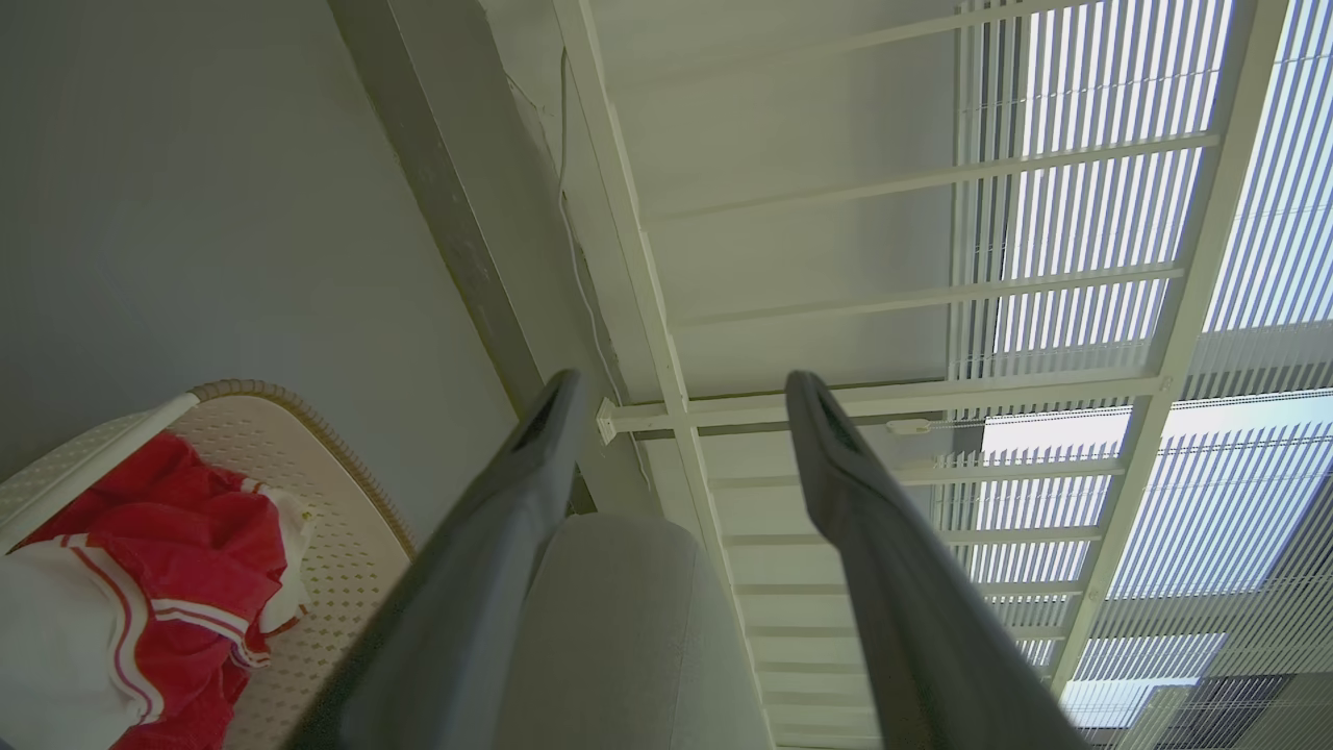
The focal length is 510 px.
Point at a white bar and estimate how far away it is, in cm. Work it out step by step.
Pixel: (904, 300)
Endpoints: (672, 327), (1183, 268)
Apparent size = √((1183 − 672)² + (327 − 268)²) = 514 px
Real size ≈ 80.1 cm
Distance = focal length × real size ÷ apparent size = 510 × 80.1 ÷ 514 = 79.5 cm
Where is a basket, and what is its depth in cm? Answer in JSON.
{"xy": [256, 433], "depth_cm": 36.5}
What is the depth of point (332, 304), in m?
0.55
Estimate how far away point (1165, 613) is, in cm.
119.1
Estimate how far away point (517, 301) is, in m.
0.78
